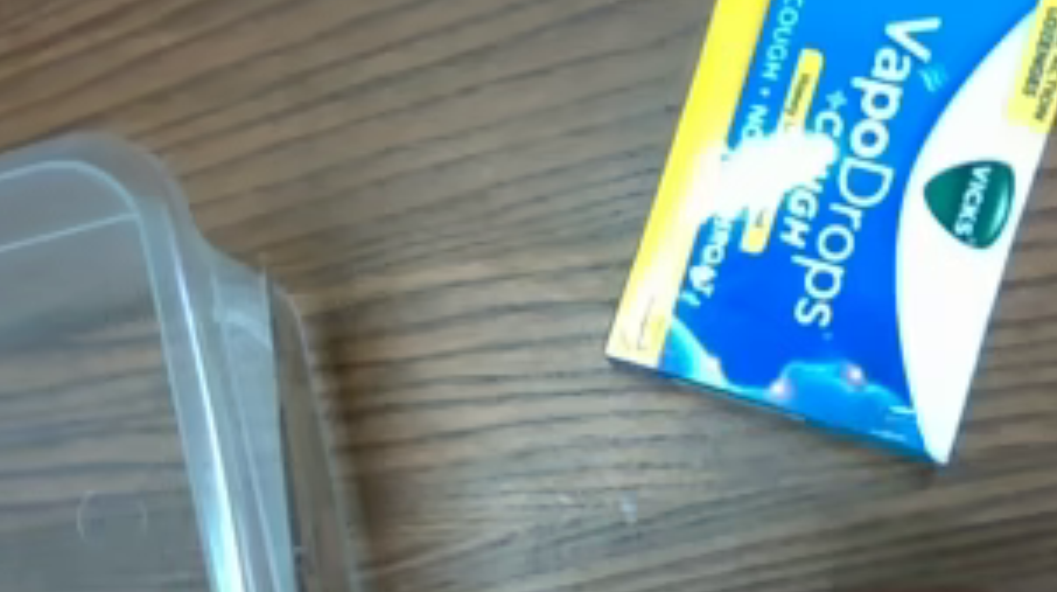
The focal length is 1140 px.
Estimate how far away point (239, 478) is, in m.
0.219
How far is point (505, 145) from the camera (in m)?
0.301
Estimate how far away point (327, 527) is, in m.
0.299
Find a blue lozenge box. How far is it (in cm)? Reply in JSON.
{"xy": [890, 50], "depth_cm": 25.5}
